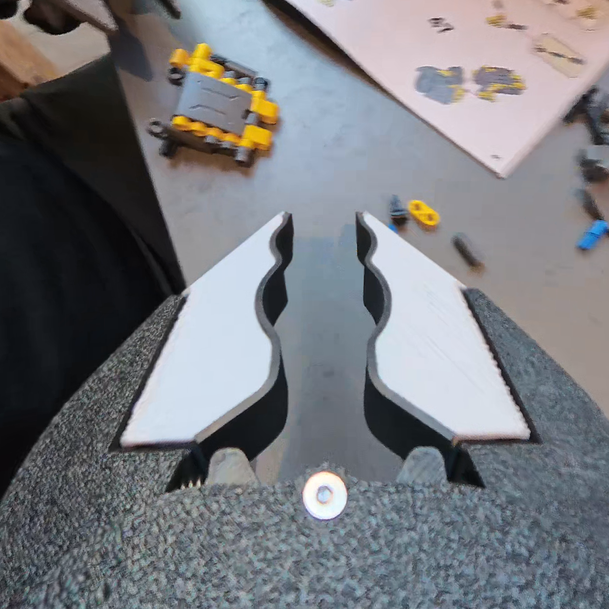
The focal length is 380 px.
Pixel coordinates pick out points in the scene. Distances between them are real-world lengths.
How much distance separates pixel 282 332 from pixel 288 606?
136 mm

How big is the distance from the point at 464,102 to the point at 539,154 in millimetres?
47

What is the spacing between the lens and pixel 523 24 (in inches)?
7.18

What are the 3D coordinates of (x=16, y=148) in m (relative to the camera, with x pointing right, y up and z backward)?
(-0.189, 0.106, -0.250)

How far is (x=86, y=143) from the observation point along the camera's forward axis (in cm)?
28.6

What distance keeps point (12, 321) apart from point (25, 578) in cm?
16.6

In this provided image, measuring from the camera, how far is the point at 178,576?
0.05m

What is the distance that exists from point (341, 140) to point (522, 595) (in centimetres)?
18.7

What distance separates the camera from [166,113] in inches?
7.95

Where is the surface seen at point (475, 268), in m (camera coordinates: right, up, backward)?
(0.083, 0.019, -0.174)

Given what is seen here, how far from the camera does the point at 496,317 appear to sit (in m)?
0.09

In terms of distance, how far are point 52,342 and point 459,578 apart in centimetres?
20.6

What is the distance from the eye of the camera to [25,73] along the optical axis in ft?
2.64

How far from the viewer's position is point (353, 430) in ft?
0.57

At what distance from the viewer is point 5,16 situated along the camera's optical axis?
243 mm

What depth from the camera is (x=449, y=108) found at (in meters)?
0.18

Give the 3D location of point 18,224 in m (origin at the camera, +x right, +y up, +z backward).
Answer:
(-0.149, 0.045, -0.205)
